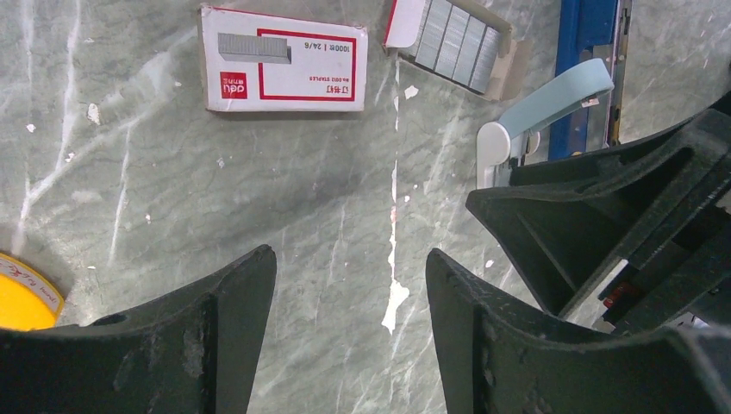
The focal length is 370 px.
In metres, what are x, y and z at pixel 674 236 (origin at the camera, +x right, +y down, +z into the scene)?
(0.111, 0.010, 0.132)

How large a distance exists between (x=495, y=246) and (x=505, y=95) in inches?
4.20

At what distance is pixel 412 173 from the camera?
21.9cm

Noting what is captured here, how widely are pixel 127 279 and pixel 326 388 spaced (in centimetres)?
13.5

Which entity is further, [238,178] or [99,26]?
[238,178]

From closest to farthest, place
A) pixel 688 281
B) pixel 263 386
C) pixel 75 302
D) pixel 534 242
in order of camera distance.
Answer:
pixel 688 281, pixel 75 302, pixel 534 242, pixel 263 386

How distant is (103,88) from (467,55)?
0.571ft

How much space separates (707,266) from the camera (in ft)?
0.386

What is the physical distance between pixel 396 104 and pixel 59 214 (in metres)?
0.159

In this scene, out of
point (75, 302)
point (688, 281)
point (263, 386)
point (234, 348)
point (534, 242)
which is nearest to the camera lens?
point (234, 348)

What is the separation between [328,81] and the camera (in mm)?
163

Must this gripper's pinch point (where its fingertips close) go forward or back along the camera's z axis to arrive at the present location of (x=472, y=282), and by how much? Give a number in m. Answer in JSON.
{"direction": "back", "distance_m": 0.046}

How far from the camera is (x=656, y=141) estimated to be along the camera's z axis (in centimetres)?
16.1

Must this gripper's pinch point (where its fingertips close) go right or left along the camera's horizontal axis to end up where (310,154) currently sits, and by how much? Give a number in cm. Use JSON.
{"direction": "left", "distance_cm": 2.1}

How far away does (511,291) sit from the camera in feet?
0.976

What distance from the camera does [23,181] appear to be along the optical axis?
0.136m

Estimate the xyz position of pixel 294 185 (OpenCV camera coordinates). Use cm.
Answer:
(-3.5, -1.2, 18.6)

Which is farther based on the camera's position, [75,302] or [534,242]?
[534,242]

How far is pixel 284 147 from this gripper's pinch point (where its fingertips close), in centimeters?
6.4

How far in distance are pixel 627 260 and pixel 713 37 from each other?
344 mm

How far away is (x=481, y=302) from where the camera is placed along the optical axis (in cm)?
8.9

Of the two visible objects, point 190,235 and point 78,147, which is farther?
point 190,235

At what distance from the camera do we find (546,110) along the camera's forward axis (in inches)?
7.36

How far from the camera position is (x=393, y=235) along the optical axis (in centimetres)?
22.4

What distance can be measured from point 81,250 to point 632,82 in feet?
1.250

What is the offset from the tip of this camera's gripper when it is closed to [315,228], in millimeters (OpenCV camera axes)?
(-20, -7, 49)

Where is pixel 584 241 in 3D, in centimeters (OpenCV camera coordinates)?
(9.4, 1.4, 15.8)
